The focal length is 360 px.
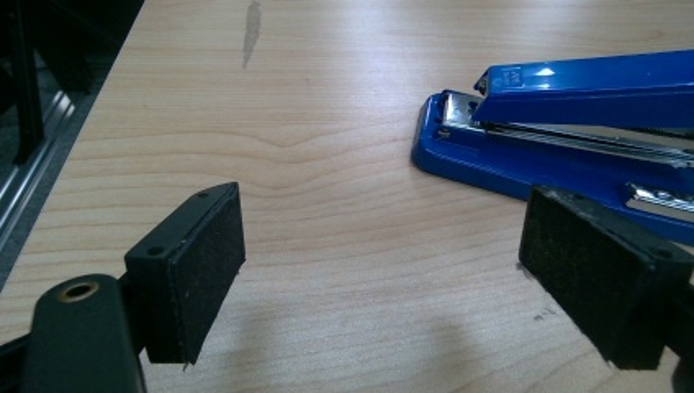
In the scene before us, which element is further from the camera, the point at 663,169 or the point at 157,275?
the point at 663,169

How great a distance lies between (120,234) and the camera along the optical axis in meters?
0.128

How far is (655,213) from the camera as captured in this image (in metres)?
0.138

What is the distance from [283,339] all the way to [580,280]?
0.268ft

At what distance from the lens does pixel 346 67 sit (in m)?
0.206

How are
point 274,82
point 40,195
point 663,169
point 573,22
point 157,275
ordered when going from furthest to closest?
point 40,195, point 573,22, point 274,82, point 663,169, point 157,275

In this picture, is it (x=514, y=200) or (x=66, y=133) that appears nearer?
(x=514, y=200)

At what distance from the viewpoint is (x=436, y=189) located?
0.502 feet

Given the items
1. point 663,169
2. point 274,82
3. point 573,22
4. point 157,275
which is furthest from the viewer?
point 573,22

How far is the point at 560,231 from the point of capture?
0.080 metres

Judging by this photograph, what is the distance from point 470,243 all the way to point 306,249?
6.3cm

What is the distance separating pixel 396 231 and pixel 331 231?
0.025 meters

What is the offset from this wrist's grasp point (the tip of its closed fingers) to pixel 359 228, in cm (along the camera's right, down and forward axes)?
(-0.5, 1.0, 2.6)

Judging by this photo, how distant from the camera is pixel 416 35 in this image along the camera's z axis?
23.8cm

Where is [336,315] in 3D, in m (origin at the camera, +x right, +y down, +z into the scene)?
(-0.004, 0.039, 0.116)

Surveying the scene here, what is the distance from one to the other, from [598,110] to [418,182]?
7.1cm

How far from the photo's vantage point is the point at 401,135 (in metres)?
0.173

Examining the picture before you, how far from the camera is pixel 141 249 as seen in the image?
0.064 m

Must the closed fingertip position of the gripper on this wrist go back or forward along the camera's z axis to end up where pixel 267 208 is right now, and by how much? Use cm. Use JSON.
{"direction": "forward", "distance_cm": 2.9}

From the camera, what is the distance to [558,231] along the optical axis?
81mm

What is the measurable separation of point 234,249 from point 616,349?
0.085 metres

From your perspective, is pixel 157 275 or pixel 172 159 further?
pixel 172 159

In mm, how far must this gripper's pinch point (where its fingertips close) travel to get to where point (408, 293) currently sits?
35

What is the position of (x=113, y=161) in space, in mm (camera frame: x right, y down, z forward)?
(-99, -15, 150)

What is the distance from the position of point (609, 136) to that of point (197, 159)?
0.177 m

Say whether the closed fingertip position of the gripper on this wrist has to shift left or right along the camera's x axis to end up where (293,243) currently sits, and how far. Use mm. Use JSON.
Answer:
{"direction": "left", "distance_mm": 30}

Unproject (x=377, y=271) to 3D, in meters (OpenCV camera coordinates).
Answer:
(0.011, 0.026, 0.127)
